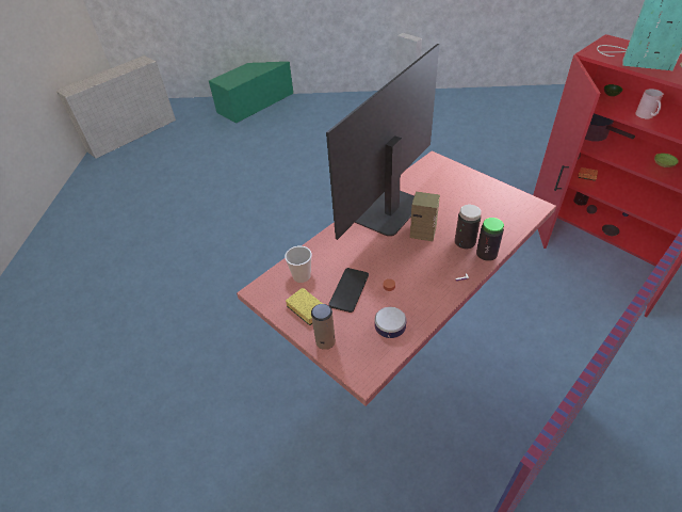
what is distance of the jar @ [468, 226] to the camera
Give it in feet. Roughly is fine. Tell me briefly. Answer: It's 5 ft away.
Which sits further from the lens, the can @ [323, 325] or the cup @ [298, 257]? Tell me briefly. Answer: The cup, I'd say.
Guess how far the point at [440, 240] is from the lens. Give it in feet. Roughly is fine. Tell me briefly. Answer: About 5 ft.
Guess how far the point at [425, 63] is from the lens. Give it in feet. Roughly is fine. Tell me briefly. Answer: It's 5 ft away.
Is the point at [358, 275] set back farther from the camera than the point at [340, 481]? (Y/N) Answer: N
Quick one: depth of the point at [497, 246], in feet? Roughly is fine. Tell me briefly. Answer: I'd say 5 ft.
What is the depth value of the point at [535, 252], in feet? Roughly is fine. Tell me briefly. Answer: Maybe 9 ft.
